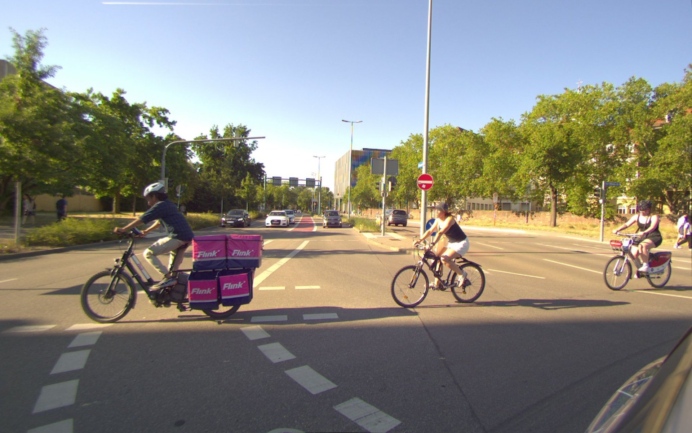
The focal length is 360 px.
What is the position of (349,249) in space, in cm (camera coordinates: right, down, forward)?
(32, 136, 1379)

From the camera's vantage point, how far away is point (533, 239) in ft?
62.6

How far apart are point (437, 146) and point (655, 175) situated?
33.0 meters

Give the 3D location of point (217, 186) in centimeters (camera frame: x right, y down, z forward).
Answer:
(-1186, -244, 3428)

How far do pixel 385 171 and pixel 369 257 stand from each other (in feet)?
35.6

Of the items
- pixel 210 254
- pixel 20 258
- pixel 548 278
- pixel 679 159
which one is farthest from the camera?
pixel 679 159

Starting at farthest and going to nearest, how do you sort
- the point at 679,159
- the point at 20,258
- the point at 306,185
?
the point at 306,185
the point at 679,159
the point at 20,258

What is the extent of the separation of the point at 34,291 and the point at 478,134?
6032 cm

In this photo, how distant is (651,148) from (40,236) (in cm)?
5934

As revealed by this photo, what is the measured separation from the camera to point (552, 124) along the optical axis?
123 ft

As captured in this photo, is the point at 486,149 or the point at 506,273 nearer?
the point at 506,273

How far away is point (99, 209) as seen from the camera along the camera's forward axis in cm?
5035

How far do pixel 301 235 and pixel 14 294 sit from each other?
47.5 feet

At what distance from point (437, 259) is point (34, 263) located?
33.9 feet

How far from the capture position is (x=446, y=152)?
7074 cm

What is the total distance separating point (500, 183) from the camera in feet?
177

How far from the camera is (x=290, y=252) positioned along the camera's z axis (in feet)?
40.9

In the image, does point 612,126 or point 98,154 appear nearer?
point 98,154

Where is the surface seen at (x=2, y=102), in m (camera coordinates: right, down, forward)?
(-10.44, -3.25, 11.03)

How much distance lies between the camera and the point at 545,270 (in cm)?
894

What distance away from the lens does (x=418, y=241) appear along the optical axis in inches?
225

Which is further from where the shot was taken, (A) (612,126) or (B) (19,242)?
(A) (612,126)

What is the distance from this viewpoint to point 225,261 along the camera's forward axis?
15.9 feet
